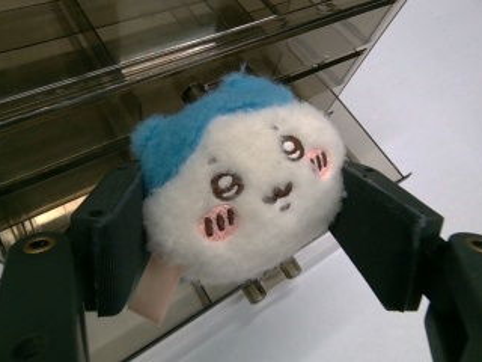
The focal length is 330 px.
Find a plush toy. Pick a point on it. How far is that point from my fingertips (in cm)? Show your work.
Where the fingertips would meet: pixel (249, 200), depth ~ 11.2 cm
Plush toy: pixel (240, 157), depth ~ 8.4 cm
Ahead = object depth - fingertip depth = 8.4 - 11.2 = -2.8 cm
Right of the fingertips ~ -0.5 cm
Down from the fingertips ~ -1.3 cm
Distance = sqrt(ahead**2 + right**2 + down**2) = sqrt((-2.8)**2 + (-0.5)**2 + (-1.3)**2) = 3.1 cm
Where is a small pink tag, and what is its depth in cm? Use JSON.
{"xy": [149, 302], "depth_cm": 9.0}
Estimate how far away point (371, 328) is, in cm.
18.8
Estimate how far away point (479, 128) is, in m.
0.282
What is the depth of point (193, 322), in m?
0.175
